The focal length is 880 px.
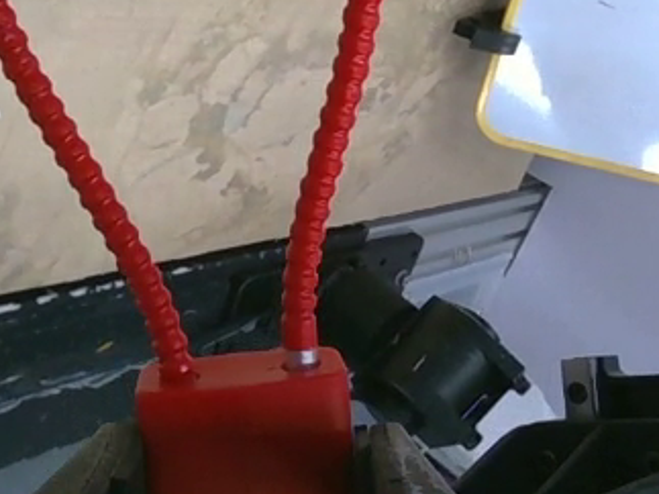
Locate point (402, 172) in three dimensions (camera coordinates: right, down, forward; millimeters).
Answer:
(52, -52, 629)

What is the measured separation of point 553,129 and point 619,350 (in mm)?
301

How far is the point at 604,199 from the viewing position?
79.5 cm

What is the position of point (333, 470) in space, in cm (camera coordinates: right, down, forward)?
(0.1, 3.5, 13.5)

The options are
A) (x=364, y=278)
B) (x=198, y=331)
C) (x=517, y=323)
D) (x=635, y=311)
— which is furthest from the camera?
(x=517, y=323)

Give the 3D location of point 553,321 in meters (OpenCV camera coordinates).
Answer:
(0.214, 0.072, 0.842)

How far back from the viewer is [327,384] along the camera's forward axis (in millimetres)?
134

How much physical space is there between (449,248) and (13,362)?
1.342 feet

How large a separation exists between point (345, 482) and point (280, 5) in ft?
1.14

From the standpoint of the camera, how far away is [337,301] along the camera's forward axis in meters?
0.59

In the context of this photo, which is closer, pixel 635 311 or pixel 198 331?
pixel 198 331

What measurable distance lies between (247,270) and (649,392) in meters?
0.34

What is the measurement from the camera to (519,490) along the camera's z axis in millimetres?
219

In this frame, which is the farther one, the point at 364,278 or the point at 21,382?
the point at 364,278

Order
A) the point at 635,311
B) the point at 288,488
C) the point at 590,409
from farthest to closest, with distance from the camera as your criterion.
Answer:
1. the point at 635,311
2. the point at 590,409
3. the point at 288,488

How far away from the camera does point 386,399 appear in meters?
0.54

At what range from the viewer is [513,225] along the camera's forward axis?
82.2cm

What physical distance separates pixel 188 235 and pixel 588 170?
447 millimetres

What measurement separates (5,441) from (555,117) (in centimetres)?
39.3

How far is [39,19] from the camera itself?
350mm

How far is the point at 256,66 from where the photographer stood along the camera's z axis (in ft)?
1.50

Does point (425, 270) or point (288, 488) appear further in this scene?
point (425, 270)

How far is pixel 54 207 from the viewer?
1.347 feet
